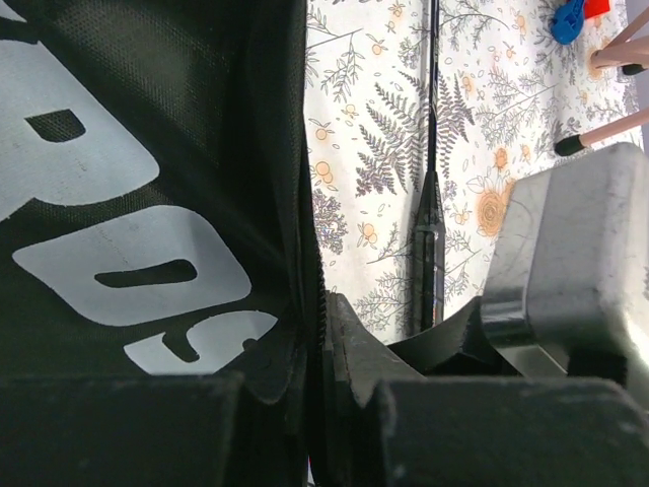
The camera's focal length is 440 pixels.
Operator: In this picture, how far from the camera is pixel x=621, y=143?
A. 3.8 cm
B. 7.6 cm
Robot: B. 7.6 cm
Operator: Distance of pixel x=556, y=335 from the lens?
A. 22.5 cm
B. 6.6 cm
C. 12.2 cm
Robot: B. 6.6 cm
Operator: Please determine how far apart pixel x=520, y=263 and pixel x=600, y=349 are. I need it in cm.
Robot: 1.9 cm
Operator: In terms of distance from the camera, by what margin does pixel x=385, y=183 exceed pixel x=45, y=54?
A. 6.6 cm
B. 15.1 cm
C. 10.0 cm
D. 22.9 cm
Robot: B. 15.1 cm
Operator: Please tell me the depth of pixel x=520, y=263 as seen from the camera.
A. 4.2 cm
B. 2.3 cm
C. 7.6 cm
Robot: C. 7.6 cm
